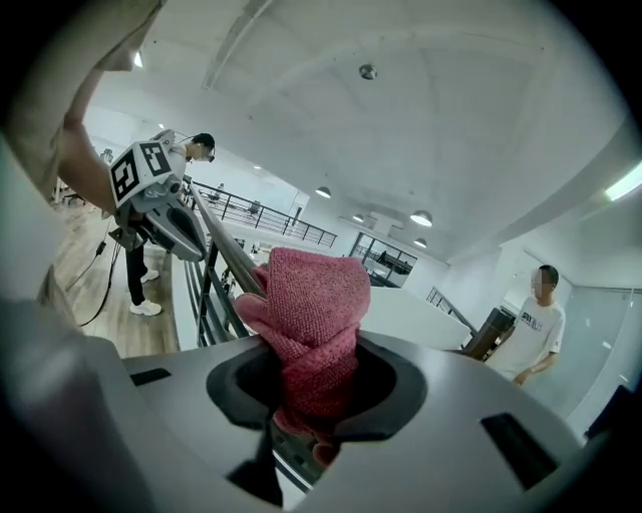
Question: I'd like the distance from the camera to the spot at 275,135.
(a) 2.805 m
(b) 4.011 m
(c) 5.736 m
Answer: b

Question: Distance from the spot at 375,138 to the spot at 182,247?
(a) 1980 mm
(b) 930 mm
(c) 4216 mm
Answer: c

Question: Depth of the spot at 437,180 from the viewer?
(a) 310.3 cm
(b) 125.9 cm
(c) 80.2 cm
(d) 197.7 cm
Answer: a

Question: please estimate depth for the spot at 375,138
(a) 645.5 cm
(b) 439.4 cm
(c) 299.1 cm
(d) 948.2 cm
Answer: c

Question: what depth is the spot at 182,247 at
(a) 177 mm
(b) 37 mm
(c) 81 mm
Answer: a

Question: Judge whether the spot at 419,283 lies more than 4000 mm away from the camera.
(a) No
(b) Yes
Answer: b

